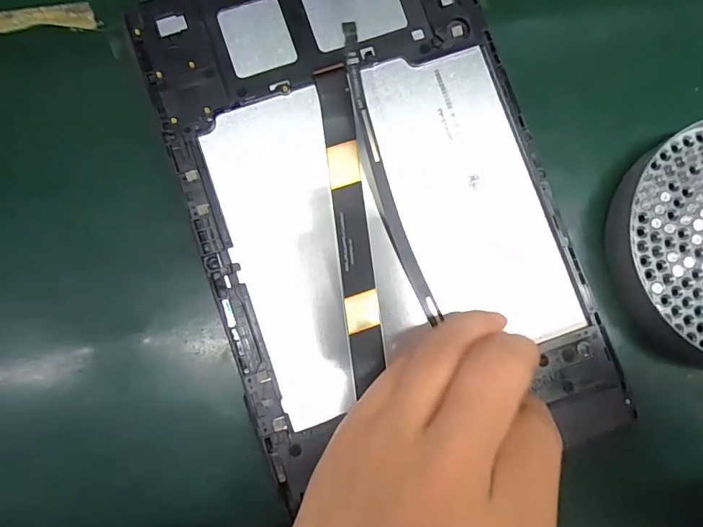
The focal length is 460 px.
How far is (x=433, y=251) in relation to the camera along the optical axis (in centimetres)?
19.7

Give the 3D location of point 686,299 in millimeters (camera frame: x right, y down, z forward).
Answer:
(153, 17, 210)

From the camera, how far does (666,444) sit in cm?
22.4

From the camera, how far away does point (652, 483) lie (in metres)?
0.224

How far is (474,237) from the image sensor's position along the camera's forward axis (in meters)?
0.198

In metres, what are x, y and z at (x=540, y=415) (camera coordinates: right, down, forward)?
(0.062, 0.050, 0.151)

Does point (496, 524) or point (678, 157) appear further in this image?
point (678, 157)

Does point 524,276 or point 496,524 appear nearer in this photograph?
point 496,524

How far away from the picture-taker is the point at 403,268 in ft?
0.638

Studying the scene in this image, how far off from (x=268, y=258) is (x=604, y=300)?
16.8 cm

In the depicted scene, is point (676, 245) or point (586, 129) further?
point (586, 129)

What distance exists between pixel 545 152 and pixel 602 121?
33 millimetres

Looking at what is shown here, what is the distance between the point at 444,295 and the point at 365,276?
0.112ft

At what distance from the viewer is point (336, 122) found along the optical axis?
20.0cm

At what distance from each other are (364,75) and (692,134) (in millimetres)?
159

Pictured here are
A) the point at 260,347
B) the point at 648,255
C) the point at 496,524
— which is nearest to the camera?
the point at 496,524

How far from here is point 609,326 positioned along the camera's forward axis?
9.29 inches

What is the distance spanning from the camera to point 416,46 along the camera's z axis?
0.672 feet

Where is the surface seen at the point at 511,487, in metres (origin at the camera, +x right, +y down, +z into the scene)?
(0.044, 0.062, 0.126)

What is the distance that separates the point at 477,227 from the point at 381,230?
4.2 centimetres

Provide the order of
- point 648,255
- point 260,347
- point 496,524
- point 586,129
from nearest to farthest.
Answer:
point 496,524, point 260,347, point 648,255, point 586,129

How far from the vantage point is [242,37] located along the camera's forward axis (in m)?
0.202

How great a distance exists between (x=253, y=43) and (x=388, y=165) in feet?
0.261
